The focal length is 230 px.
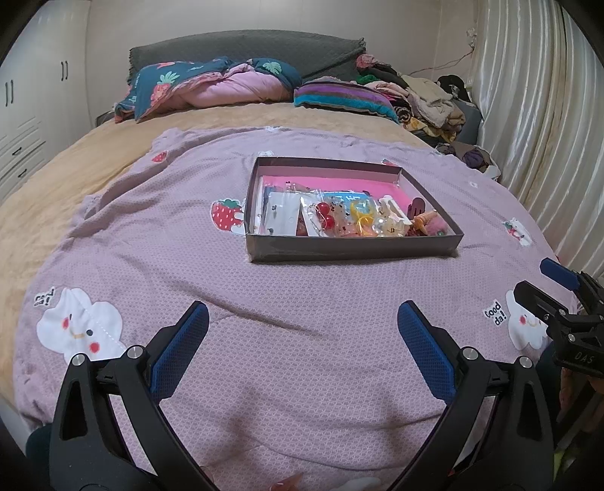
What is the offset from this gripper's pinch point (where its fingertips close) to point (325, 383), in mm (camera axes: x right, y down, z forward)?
(20, 82, 33)

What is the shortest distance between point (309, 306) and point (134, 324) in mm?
183

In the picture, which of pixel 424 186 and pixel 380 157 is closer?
pixel 424 186

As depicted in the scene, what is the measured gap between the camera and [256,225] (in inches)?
12.29

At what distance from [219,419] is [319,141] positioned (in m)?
0.634

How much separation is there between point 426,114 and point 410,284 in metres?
1.789

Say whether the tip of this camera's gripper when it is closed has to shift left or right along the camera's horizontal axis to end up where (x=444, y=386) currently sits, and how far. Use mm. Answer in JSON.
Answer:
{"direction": "right", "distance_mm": 49}

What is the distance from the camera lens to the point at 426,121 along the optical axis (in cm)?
148.4

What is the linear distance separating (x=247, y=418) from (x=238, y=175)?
382mm

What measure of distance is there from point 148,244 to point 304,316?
0.725ft

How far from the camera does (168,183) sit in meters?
0.354

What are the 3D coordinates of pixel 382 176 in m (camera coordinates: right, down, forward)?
(0.169, -0.136, 0.458)

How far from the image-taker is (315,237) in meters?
0.249

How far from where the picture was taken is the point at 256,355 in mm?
179

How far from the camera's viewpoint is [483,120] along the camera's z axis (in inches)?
52.16

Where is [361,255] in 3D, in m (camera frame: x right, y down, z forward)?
(0.072, 0.018, 0.274)

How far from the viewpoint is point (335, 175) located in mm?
445

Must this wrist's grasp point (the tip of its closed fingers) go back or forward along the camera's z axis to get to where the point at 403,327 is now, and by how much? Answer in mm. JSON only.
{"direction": "back", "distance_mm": 29}

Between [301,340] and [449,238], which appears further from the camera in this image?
[449,238]

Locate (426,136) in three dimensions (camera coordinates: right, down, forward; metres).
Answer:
(1.003, -0.840, 1.544)

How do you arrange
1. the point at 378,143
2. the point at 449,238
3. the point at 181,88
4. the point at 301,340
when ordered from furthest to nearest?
the point at 181,88
the point at 378,143
the point at 449,238
the point at 301,340

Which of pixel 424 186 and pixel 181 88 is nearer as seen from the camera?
pixel 424 186

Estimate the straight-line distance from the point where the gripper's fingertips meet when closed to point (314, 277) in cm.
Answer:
12.2

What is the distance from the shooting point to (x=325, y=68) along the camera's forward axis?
1.638 m

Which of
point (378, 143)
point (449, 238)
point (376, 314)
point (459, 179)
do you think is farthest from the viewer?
point (378, 143)

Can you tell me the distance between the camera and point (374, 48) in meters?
1.590

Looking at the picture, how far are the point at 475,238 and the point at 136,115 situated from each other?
1.517 metres
